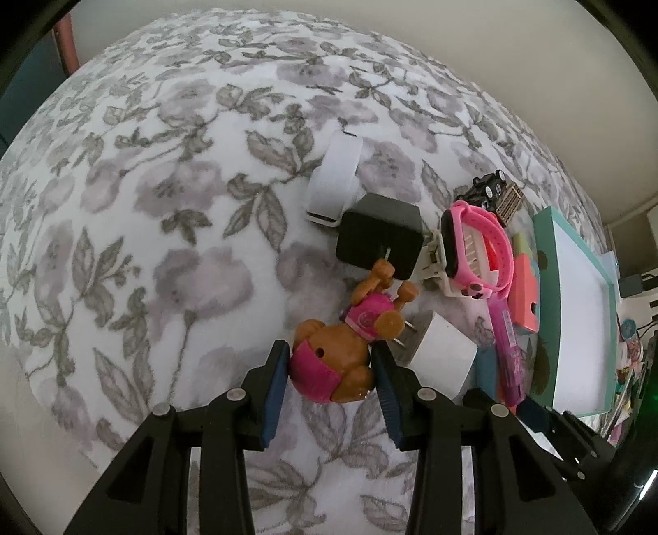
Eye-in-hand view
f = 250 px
Taking depth into account, point column 182, row 288 and point column 441, row 79 are 44 centimeters apart.
Taking depth into account, point column 367, row 124 and point column 130, row 227 are 22 centimeters apart.
Taking depth into account, point column 463, row 440 and point column 304, row 382 are 7 centimeters apart.
The estimated depth of point column 442, row 111 from the camera is 23 centimeters.
From the viewpoint of this photo, point column 463, row 440 is 6 centimeters away.
Of point column 367, row 124 and point column 130, row 227, the one with the larger depth is point column 367, row 124.
Looking through the camera, point column 441, row 79 is about 27 centimeters away.
The camera sees point column 304, row 382 at a depth of 11 centimeters.
